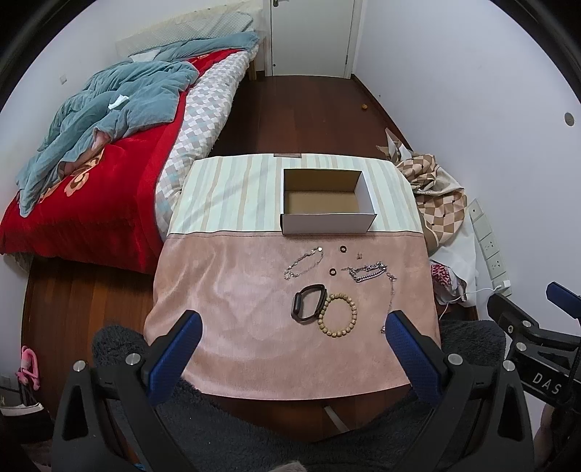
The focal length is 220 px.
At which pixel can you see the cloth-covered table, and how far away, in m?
(236,309), 0.375 m

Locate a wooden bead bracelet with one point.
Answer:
(338, 317)

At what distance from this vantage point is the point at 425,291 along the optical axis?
0.395 meters

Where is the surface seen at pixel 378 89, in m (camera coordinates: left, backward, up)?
(-0.728, -1.431, 1.327)

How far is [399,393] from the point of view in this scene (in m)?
0.663

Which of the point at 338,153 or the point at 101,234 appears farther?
the point at 338,153

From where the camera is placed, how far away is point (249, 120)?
1.393m

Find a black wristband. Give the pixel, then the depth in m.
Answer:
[309,303], 0.385 m

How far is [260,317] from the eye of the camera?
1.213 feet

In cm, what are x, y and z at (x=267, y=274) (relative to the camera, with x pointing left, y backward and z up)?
(4.5, -40.8, -5.1)

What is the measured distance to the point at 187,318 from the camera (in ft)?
0.320

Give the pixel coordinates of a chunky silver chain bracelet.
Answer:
(369, 272)

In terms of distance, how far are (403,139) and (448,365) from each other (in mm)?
1586

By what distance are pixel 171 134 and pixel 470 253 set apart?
3.875ft

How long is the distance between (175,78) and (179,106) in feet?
0.612

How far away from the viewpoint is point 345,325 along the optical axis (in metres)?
0.366

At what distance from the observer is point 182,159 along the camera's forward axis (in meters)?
0.527

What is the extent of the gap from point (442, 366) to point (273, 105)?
1.869 metres

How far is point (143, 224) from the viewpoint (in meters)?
0.468

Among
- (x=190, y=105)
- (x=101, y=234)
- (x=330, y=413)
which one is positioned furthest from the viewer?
(x=190, y=105)

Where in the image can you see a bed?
(91, 163)

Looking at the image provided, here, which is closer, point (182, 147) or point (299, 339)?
point (299, 339)

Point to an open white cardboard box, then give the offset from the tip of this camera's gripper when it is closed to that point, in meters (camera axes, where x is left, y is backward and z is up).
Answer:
(329,222), offset (-0.069, -0.282, 0.081)
